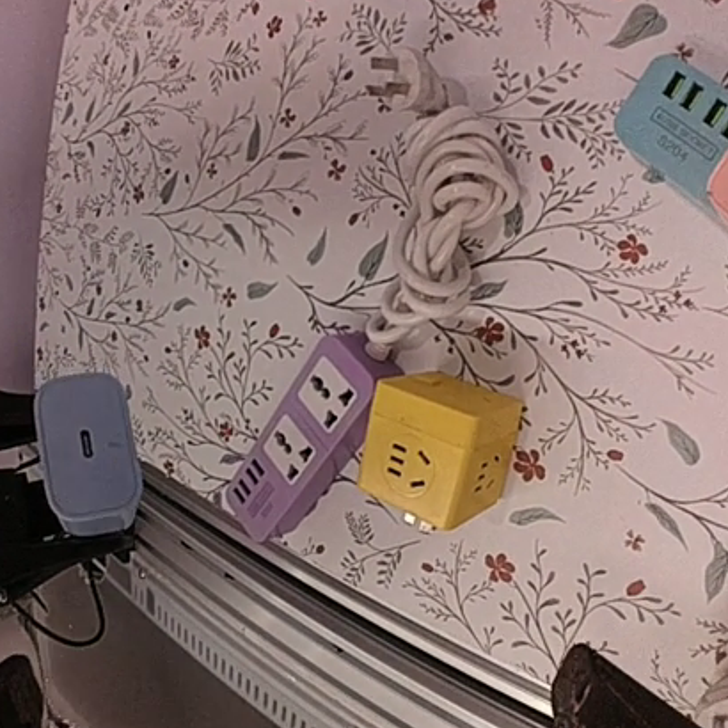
Prompt: Does the purple power strip located at [313, 434] span less than 0.09 metres in width?
Response: yes

Prompt: The spot occupied by the teal power strip located at [680, 123] is where the plug located at [439, 434] needs to end up; what move in the camera's left/right, up/down and forward/back directions gets it there?
Response: right 0.095 metres / up 0.132 metres / back 0.071 metres

Prompt: The teal power strip located at [680, 123] is the target. Which way does the purple power strip located at [313, 434] have to move in the image to reach it, right or left?
Response: right

Prompt: in the photo, does the purple power strip located at [313, 434] have to go down or up to get to the teal power strip located at [680, 123]?
Response: up

